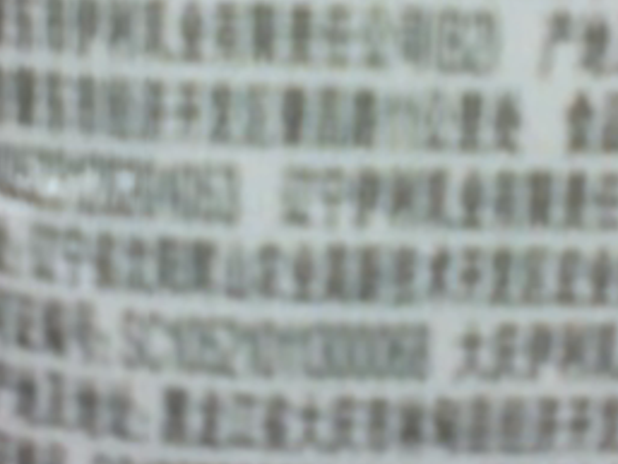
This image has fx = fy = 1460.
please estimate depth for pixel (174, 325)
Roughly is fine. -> About 6cm.
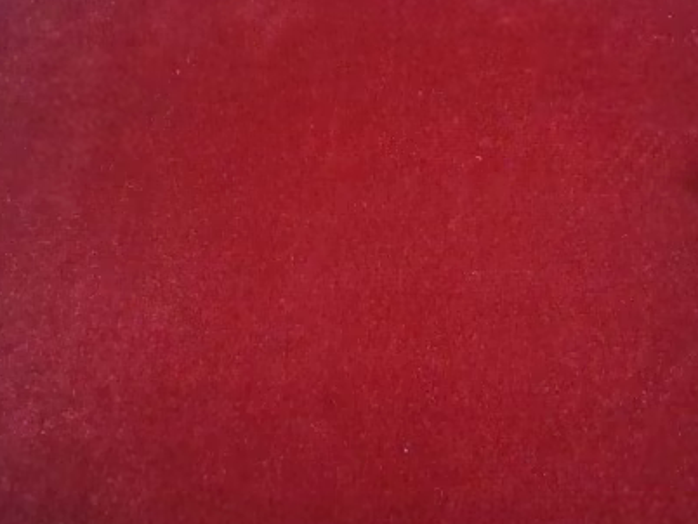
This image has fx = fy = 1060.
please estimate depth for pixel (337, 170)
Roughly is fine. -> About 44cm.
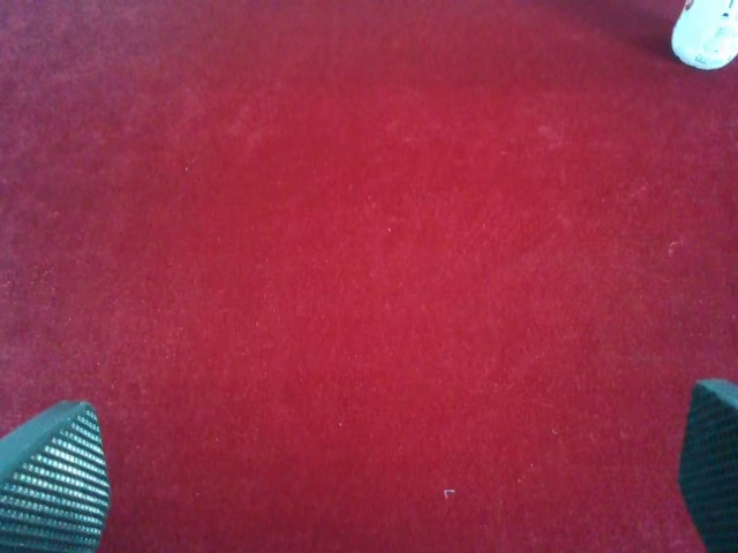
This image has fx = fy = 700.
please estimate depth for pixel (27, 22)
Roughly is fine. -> About 54cm.
